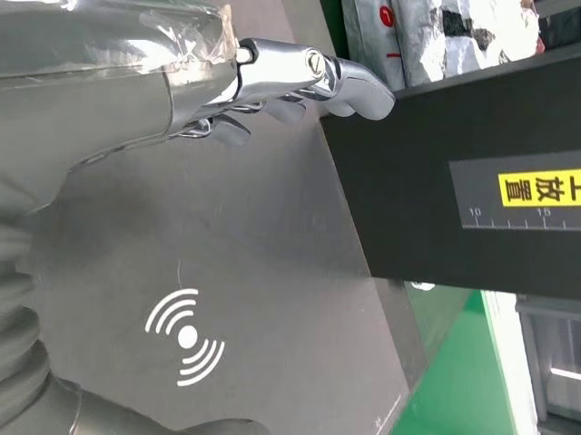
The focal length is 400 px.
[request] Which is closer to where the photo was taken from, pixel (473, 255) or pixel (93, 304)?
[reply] Closer: pixel (93, 304)
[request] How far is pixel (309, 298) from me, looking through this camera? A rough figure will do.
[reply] Depth: 291 millimeters.
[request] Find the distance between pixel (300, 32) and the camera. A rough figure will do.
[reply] The depth is 281 millimeters.
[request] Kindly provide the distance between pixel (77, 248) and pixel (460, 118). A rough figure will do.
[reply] The distance is about 216 millimeters.
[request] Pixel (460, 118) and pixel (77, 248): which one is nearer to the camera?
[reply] I'd say pixel (77, 248).
